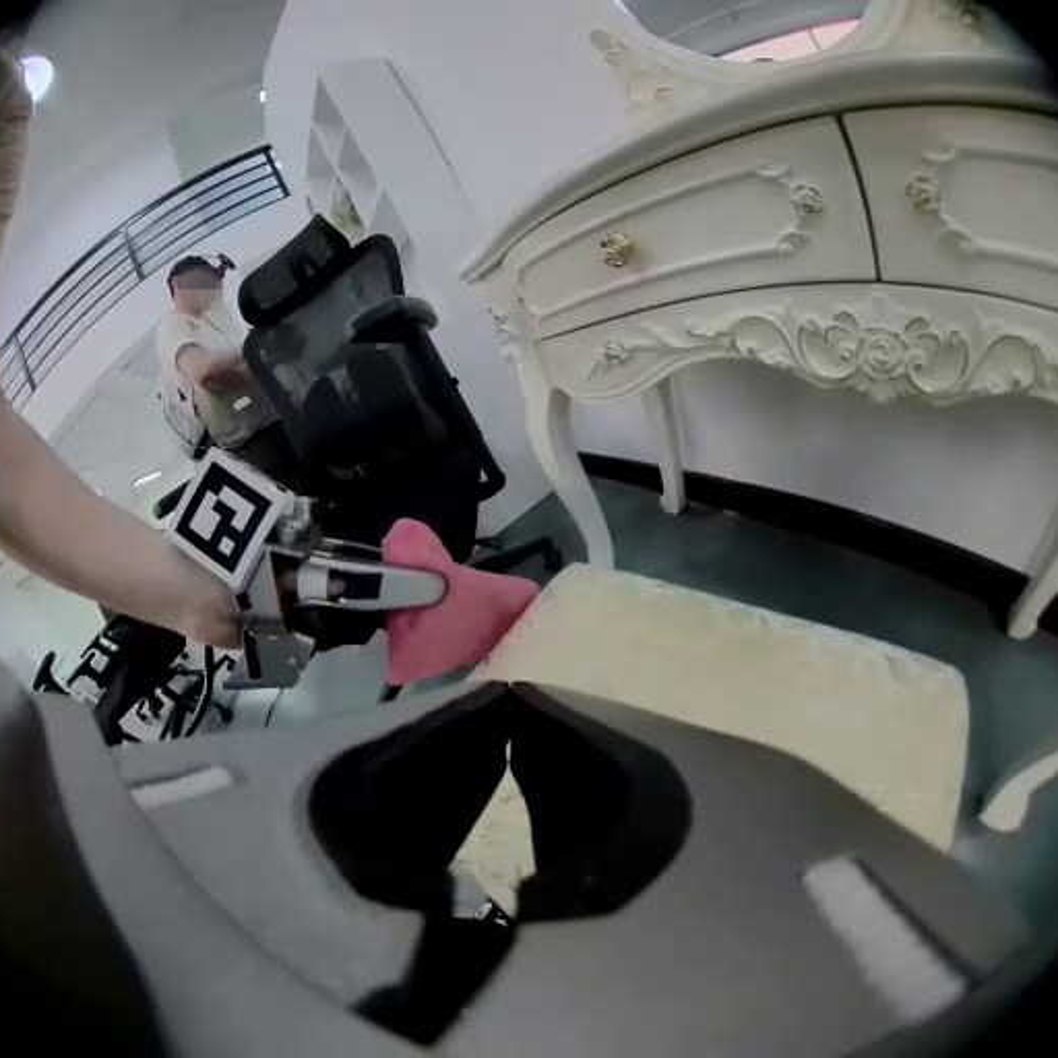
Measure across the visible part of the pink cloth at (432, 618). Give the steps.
True span ≈ 11.0 cm
Endpoints: (397, 685), (461, 566)
Span in pixels = √((461 - 397)² + (685 - 566)²) = 135 px
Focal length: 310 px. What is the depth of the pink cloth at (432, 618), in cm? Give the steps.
Distance = focal length × true span / span in pixels = 310 × 11.0 / 135 = 25.3 cm
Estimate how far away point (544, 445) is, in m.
0.552
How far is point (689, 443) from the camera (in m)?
0.809
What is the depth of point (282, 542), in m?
0.176
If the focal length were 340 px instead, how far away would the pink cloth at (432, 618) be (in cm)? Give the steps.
Distance = focal length × true span / span in pixels = 340 × 11.0 / 135 = 27.7 cm
